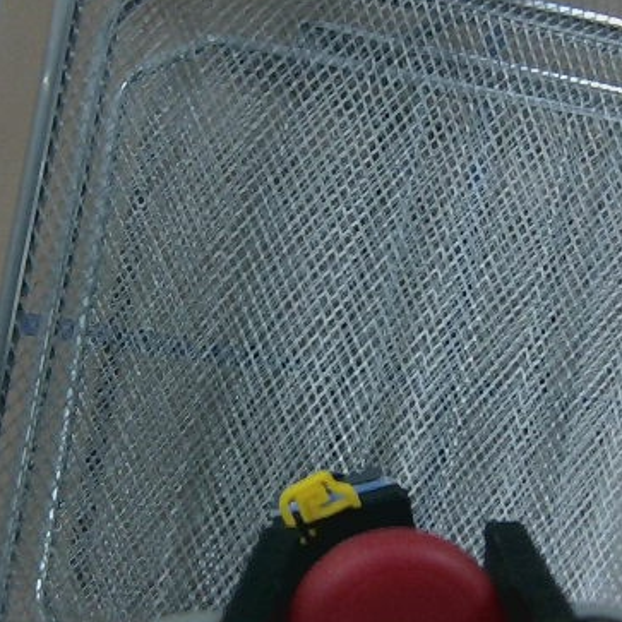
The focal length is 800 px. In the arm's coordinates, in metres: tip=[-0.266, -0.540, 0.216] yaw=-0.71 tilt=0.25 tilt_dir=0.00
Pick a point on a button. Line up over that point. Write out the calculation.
Button: pixel (396, 619)
Going straight down, the gripper lands at: (388, 571)
Error right in the image ≈ -0.006 m
Error up in the image ≈ 0.001 m
Image right, in the arm's axes = (cos(yaw), sin(yaw)) = (cos(-0.71), sin(-0.71)) = (0.758, -0.652)
Image up, in the arm's axes = (-sin(yaw), cos(yaw)) = (0.652, 0.758)
Move = error right × image right + error up × image up = -0.006 × (0.758, -0.652) + 0.001 × (0.652, 0.758) = (-0.004, 0.005) m
New position = tip + move = (-0.266, -0.540) + (-0.004, 0.005) = (-0.270, -0.535) m
Length of the move = √((-0.004)² + 0.005²) = 0.006 m
Already lined up (within 0.02 m)? 0.006 < 0.02, so yes
